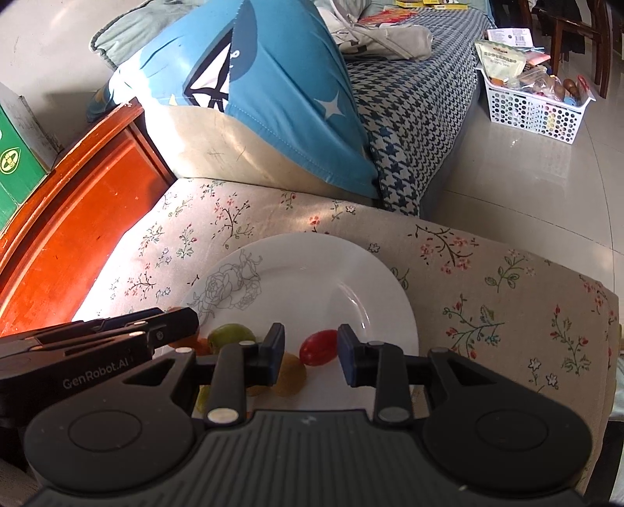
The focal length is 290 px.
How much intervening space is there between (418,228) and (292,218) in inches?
4.67

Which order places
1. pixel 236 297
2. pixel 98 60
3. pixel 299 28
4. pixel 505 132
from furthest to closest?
pixel 505 132
pixel 98 60
pixel 236 297
pixel 299 28

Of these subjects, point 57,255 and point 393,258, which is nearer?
point 393,258

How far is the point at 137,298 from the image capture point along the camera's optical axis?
304 mm

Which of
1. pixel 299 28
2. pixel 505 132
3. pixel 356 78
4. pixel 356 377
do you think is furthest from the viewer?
pixel 505 132

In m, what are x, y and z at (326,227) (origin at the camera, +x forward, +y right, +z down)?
(0.259, 0.017, -0.030)

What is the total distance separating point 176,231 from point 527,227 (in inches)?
29.64

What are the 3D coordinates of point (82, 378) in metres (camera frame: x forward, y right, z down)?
(0.080, -0.087, 0.045)

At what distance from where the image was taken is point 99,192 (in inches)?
13.21

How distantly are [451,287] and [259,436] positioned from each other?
0.184 meters

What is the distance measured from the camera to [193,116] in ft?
0.939

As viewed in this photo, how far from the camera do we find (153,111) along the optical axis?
0.320m

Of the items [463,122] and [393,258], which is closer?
[393,258]

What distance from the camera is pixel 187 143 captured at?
0.342 metres

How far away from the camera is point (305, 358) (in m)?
0.177

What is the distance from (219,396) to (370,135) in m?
0.298

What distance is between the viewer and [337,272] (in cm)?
22.3

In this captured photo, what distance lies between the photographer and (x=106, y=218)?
35.7 centimetres

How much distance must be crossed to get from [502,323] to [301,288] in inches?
6.15

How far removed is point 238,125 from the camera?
261 mm

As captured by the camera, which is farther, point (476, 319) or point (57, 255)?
point (57, 255)

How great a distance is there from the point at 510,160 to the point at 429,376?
942mm

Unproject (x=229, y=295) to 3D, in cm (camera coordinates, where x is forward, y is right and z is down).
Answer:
(24.8, -6.8, 3.0)
